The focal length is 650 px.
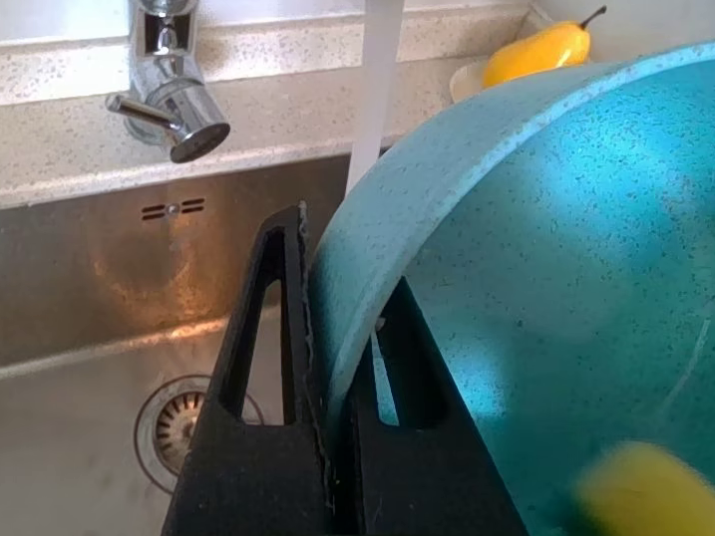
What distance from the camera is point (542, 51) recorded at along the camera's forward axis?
546 mm

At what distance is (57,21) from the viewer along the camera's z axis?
1.438ft

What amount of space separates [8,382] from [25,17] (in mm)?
311

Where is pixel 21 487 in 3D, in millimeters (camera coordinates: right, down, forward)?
(-275, 181, 492)

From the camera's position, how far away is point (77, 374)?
0.555 m

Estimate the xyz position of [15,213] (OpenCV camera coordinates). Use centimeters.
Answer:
(-23.6, -3.8, 41.4)

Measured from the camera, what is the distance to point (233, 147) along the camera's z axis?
0.482 m

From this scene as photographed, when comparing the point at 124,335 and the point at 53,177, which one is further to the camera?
the point at 124,335

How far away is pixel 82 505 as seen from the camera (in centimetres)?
49.6

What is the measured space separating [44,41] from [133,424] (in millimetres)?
325

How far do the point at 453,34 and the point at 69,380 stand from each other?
1.563 feet

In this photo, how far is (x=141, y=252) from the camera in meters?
0.501

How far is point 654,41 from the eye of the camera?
57.2 centimetres

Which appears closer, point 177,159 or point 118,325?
point 177,159

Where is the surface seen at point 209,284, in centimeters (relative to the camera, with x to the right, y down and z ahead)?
(-13.5, 1.5, 57.1)

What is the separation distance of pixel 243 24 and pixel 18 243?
0.821 ft

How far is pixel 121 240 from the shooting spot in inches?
18.94

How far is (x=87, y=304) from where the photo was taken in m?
0.519

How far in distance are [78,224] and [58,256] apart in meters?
0.036

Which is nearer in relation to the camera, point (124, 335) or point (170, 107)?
point (170, 107)

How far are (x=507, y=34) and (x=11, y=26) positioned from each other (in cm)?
45.5
